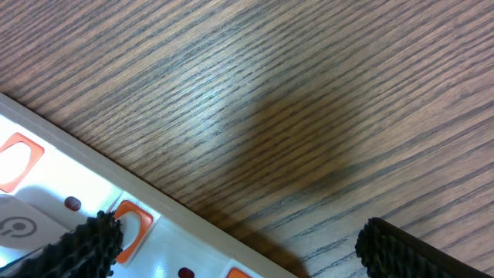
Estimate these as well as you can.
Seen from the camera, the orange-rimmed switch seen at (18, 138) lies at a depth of 104 mm.
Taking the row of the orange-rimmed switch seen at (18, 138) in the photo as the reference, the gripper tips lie below it.
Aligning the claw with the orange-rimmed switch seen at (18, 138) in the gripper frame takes 95 mm to the left and 28 mm up.
